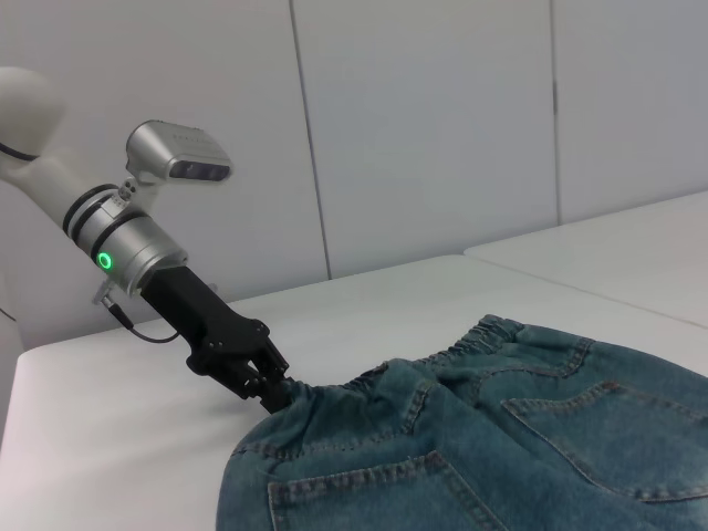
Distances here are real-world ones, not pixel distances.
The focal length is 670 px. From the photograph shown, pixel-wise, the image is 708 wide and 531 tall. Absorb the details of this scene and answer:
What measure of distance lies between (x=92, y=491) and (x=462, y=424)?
10.42 inches

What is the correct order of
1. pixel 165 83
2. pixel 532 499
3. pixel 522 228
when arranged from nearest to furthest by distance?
pixel 532 499, pixel 165 83, pixel 522 228

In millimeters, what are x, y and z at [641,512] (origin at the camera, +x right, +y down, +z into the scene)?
(158, 139, 382)

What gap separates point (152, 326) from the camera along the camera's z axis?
0.837 metres

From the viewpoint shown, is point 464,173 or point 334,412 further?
point 464,173

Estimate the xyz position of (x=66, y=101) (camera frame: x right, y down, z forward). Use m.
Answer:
(-0.333, -0.188, 0.765)

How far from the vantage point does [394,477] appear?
442mm

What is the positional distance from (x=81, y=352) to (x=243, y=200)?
0.884 ft

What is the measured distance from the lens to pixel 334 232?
0.939 meters

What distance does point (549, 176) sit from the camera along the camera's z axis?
3.511ft

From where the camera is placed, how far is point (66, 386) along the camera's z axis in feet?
2.210

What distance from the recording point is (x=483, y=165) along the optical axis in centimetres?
101.3

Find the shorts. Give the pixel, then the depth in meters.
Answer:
(487,454), 0.444 meters

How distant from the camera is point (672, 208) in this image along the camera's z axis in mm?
1123

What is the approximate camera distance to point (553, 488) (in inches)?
15.79

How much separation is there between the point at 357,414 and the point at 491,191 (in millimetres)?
595

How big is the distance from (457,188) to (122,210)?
57.0cm

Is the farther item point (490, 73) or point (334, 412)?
point (490, 73)
